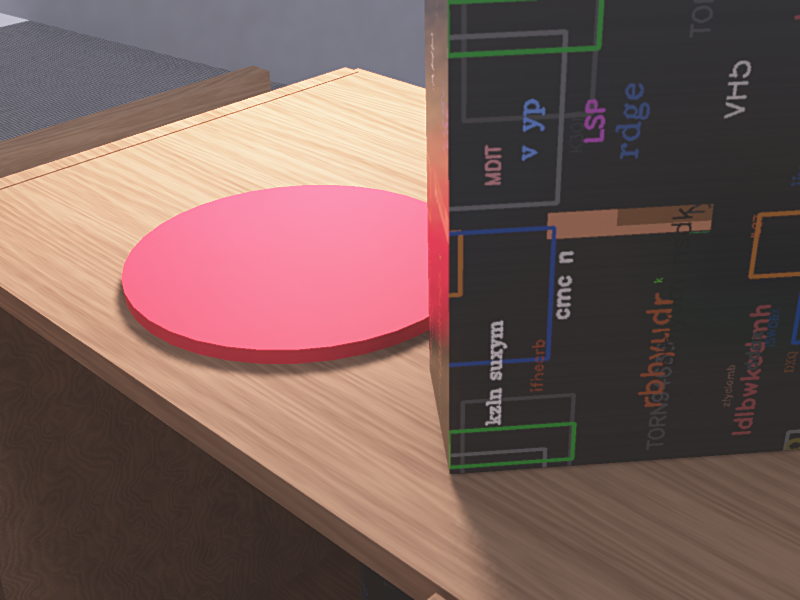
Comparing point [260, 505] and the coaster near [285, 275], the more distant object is point [260, 505].
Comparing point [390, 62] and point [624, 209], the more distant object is point [390, 62].
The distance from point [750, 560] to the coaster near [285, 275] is 142 millimetres.
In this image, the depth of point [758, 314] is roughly 213 millimetres.
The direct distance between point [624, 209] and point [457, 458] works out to 61 millimetres.
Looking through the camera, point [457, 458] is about 224 millimetres away.
